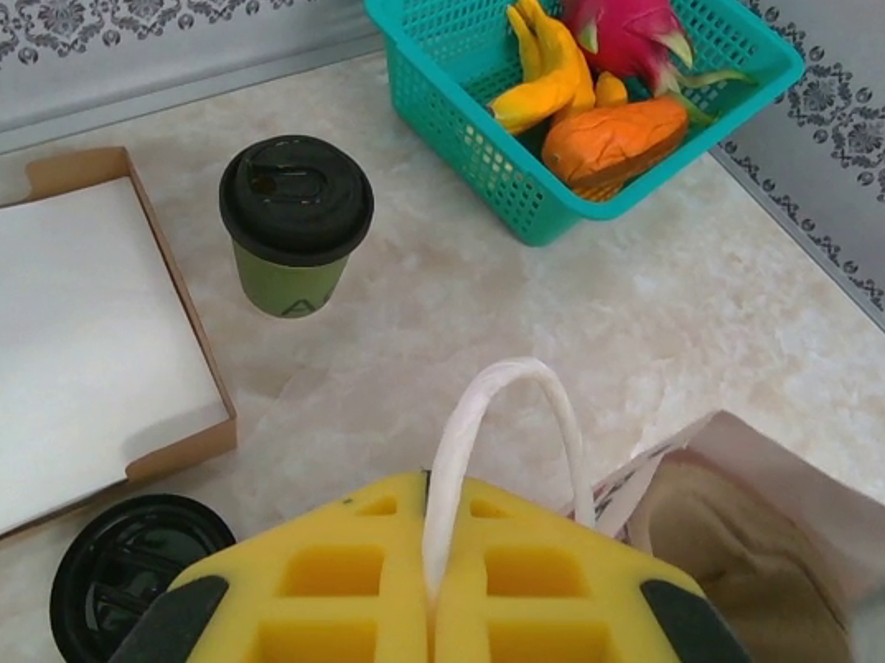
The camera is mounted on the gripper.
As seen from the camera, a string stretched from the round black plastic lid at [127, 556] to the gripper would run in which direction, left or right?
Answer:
right
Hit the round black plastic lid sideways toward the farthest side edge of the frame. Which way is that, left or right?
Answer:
right
